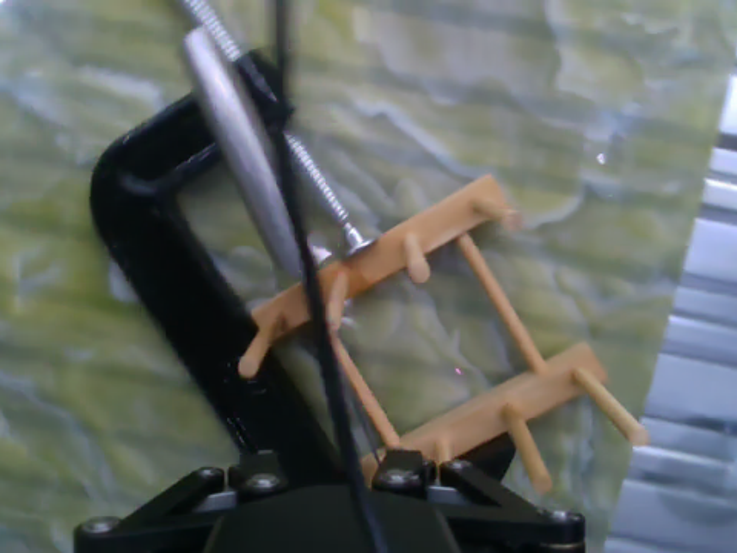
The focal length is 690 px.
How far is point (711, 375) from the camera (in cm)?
41.2
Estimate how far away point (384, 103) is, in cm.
39.2
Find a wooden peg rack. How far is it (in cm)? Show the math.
Location: (561, 377)
Edges: (393, 228), (546, 491)
Size in pixels = sqrt((546 - 393)^2 + (491 - 228)^2) = 304 px
Actual size: about 15.7 cm
Depth = focal length * actual size / size in pixels = 690 * 15.7 / 304 = 35.6 cm
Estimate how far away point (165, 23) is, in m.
0.389
